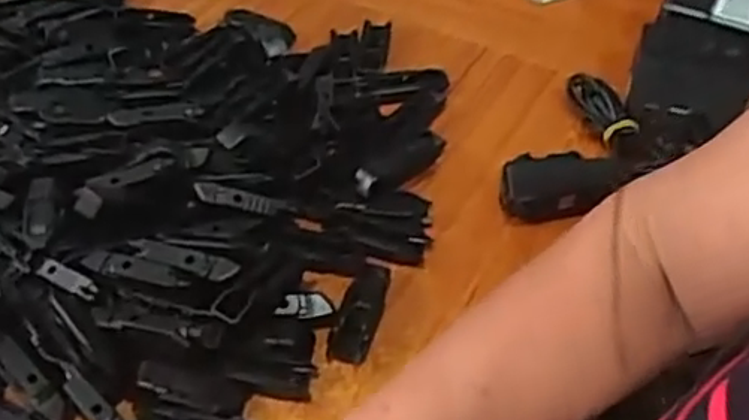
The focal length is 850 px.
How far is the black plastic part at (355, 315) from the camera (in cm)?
49.5
